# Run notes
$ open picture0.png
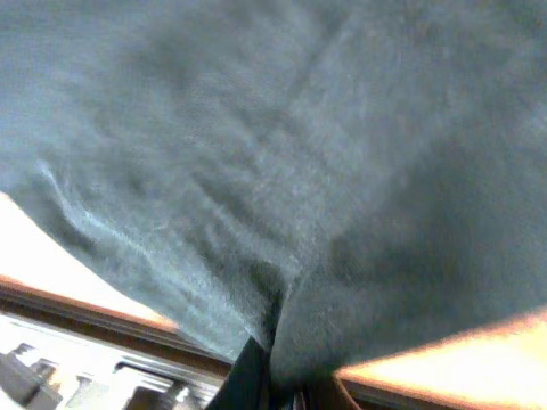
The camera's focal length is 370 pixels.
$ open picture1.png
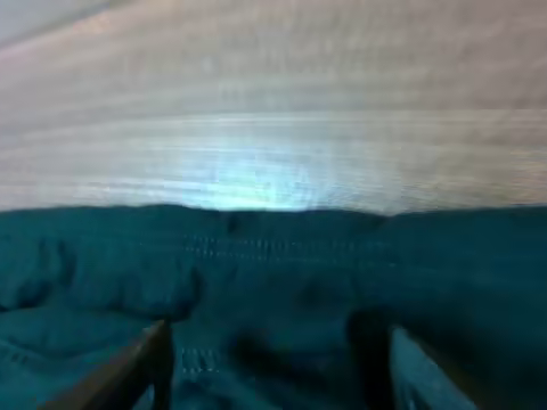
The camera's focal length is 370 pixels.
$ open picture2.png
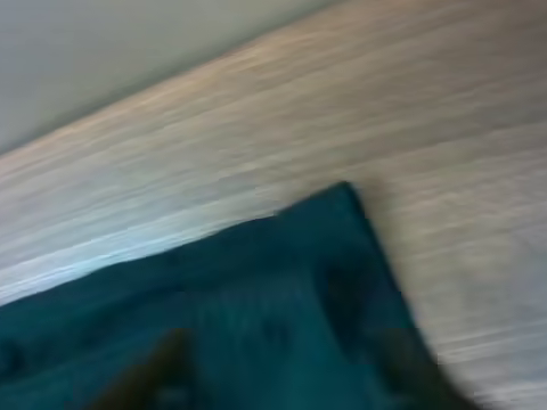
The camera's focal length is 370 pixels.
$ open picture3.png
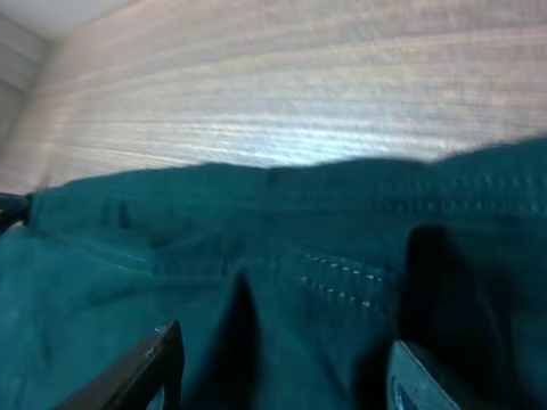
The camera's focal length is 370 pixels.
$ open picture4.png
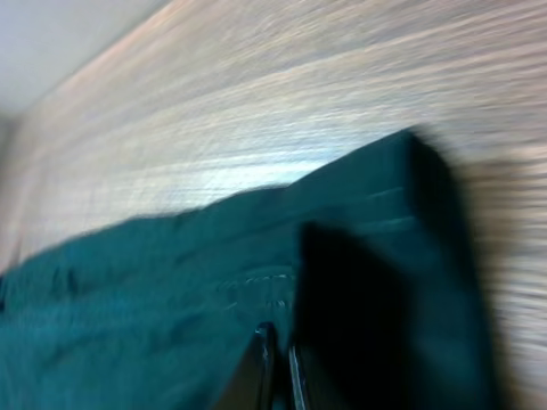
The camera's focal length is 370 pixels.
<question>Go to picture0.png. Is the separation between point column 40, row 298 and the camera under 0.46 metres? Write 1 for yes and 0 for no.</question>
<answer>1</answer>
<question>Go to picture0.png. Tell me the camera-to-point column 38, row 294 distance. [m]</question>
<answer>0.217 metres</answer>
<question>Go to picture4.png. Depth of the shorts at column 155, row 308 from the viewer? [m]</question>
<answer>0.180 metres</answer>
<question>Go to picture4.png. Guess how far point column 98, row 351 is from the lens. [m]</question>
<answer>0.212 metres</answer>
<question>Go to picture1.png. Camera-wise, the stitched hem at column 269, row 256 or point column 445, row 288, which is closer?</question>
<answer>point column 445, row 288</answer>
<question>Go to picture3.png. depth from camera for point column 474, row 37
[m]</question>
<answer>0.131 metres</answer>
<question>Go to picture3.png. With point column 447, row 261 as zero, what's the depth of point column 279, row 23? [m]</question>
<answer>0.113 metres</answer>
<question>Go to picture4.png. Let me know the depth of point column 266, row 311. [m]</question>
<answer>0.131 metres</answer>
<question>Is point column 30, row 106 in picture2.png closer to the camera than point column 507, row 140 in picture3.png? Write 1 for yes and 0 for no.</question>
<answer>0</answer>
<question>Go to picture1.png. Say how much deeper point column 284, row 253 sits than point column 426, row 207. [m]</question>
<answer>0.021 metres</answer>
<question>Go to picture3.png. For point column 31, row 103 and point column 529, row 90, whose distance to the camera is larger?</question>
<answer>point column 31, row 103</answer>
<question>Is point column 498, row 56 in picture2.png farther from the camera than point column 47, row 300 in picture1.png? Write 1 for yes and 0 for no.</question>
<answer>0</answer>
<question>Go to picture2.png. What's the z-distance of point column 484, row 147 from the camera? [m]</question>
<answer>0.194 metres</answer>
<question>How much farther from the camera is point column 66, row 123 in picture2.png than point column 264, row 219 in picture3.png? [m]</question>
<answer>0.125 metres</answer>
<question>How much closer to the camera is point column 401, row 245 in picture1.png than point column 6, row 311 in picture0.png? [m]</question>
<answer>0.088 metres</answer>
